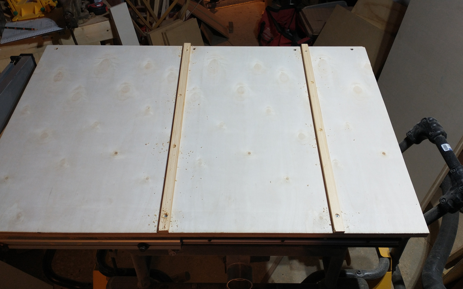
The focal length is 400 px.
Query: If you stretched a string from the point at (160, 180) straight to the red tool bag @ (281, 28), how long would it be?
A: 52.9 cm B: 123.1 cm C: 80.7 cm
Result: B
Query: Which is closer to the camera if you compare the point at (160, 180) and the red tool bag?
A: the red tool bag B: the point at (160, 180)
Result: B
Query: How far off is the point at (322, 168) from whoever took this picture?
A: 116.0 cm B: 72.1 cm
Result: B
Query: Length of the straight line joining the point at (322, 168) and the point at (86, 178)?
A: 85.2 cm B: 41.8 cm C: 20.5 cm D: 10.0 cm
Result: B
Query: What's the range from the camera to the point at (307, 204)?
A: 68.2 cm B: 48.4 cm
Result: A
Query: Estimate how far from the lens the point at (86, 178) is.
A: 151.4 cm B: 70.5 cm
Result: B
